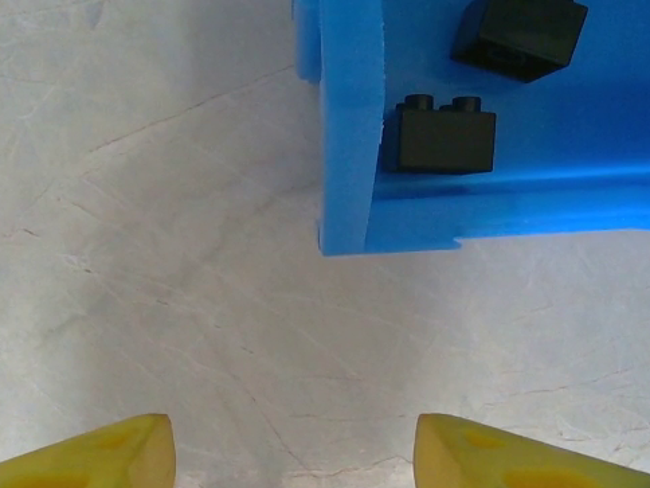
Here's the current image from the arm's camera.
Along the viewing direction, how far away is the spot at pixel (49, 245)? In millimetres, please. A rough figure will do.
202
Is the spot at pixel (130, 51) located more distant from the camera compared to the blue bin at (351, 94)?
Yes.
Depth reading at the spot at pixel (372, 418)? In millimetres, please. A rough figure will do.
218
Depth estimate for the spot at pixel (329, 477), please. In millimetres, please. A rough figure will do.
220
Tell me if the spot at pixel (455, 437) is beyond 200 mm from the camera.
No.
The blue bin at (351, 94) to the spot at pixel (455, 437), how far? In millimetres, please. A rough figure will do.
59
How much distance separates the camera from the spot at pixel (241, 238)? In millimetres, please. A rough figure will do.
207
